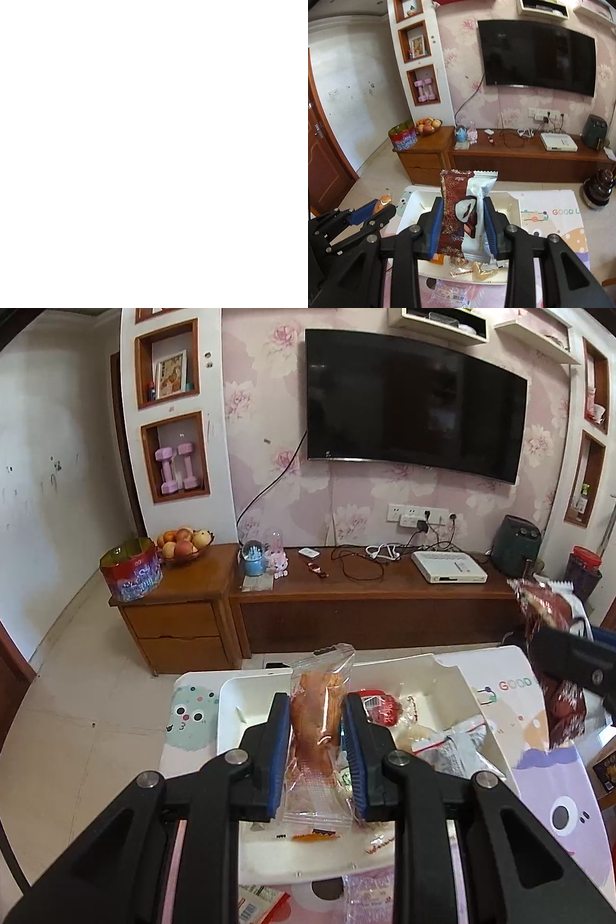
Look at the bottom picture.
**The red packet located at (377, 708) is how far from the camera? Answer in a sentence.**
Relative to the camera, the red packet located at (377, 708) sits at a depth of 14.5 inches.

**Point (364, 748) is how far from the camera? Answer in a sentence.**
Relative to the camera, point (364, 748) sits at a depth of 3.2 inches.

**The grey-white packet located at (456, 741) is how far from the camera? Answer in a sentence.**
Relative to the camera, the grey-white packet located at (456, 741) sits at a depth of 10.3 inches.

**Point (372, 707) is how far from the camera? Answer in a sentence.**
Relative to the camera, point (372, 707) sits at a depth of 14.5 inches.

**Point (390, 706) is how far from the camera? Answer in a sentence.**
Relative to the camera, point (390, 706) sits at a depth of 14.6 inches.

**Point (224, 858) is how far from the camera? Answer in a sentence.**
Relative to the camera, point (224, 858) sits at a depth of 1.6 inches.

